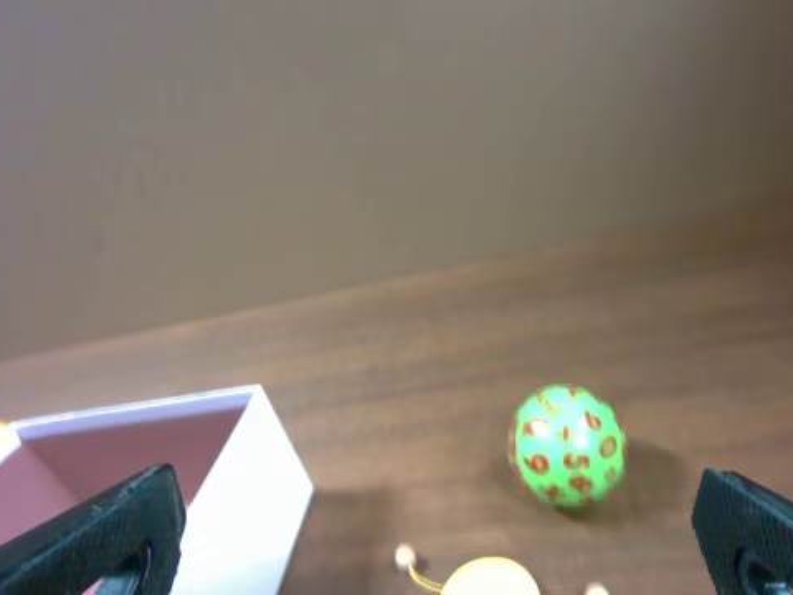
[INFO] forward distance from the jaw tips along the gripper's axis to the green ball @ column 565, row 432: 15 centimeters
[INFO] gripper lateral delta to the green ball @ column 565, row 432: 6 centimeters right
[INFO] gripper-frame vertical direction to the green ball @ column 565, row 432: down
